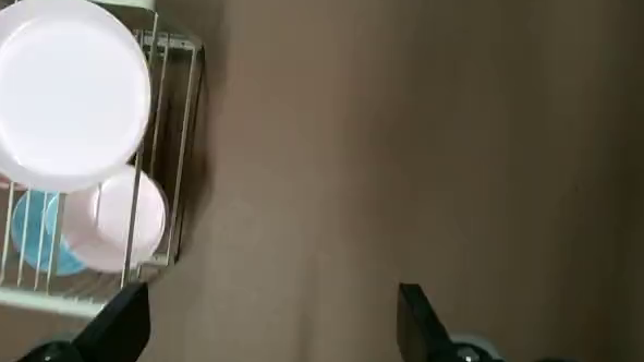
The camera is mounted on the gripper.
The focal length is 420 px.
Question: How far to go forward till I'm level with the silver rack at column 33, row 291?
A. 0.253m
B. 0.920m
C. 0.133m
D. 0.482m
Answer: A. 0.253m

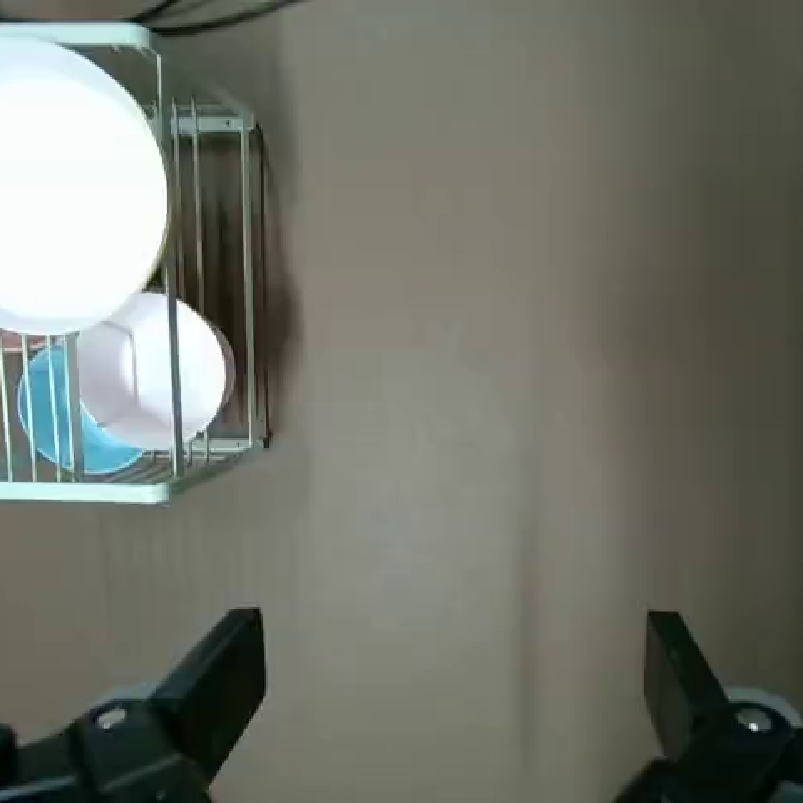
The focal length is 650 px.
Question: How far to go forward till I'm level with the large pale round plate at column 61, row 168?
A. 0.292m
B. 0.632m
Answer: A. 0.292m

